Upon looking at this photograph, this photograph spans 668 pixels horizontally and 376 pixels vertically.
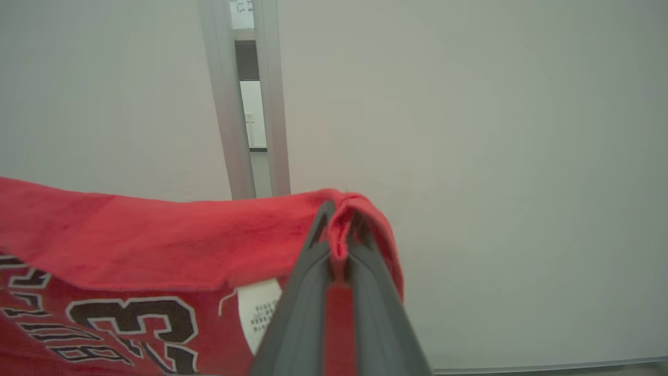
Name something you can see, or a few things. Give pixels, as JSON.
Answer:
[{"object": "garment", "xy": [121, 238]}]

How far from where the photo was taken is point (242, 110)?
0.414m

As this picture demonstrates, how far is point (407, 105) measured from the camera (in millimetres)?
388

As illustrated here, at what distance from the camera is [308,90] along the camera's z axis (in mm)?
384

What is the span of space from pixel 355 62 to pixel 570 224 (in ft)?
1.503

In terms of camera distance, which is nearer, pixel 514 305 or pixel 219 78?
pixel 219 78

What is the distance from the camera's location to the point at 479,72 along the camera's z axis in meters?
0.370

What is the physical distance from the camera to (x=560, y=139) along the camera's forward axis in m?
0.400

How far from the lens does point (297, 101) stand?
0.390 metres

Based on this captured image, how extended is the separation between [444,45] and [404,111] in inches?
3.92

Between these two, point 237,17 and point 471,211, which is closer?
point 237,17

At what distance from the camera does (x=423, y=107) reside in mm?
389

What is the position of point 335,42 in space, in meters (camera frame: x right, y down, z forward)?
(0.003, -0.200, 0.360)

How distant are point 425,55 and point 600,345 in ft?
2.460

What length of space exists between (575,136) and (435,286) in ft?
1.108

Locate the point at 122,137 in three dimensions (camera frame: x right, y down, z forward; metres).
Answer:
(-0.349, -0.083, 0.422)

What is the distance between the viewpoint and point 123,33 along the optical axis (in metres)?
0.364

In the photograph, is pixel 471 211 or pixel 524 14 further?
pixel 471 211
